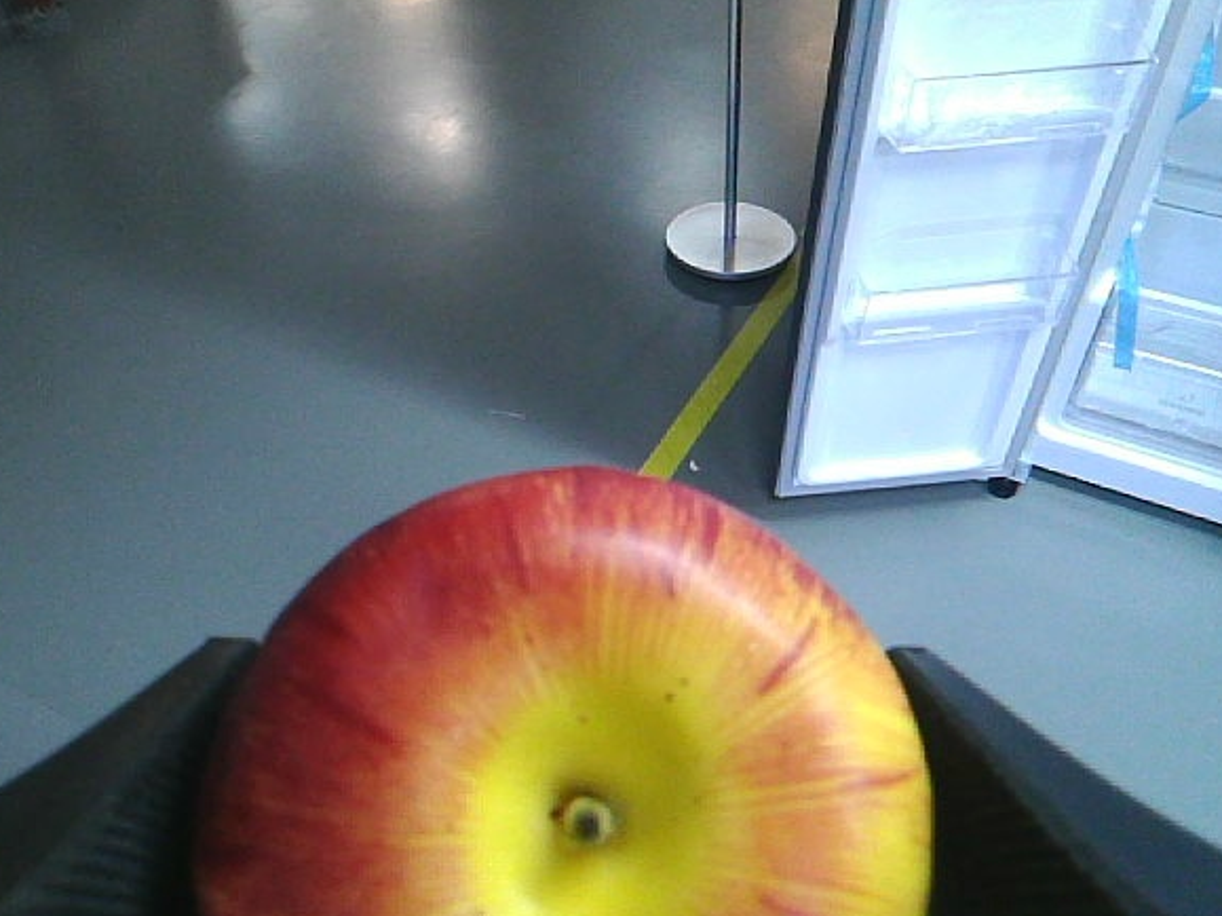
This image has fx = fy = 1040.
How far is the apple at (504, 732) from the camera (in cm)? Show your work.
True span ≈ 6.5 cm
Edges: (220, 732), (917, 732)
Apparent span = 917 - 220 = 697 px
Distance from the camera = focal length × true span / apparent span = 1040 × 6.5 / 697 = 9.7 cm
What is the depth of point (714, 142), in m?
2.545
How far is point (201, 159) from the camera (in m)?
2.594
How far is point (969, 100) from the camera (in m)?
1.145
